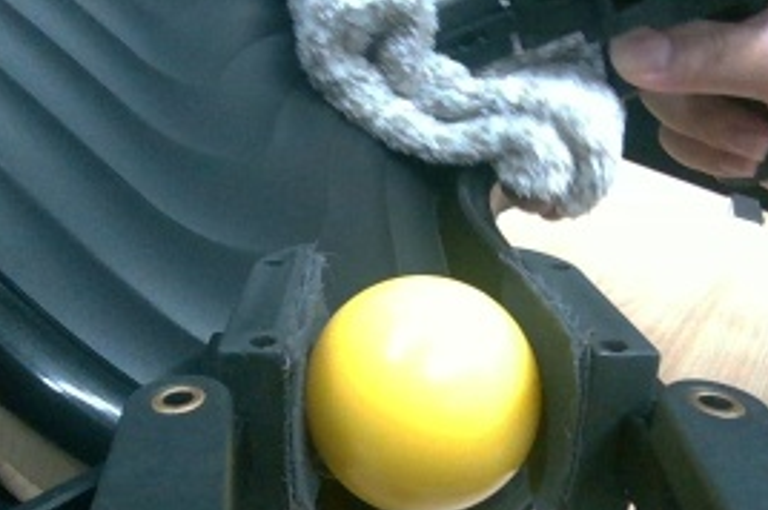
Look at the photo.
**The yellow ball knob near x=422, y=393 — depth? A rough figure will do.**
About 8 centimeters.

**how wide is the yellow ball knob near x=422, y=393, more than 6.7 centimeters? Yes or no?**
No

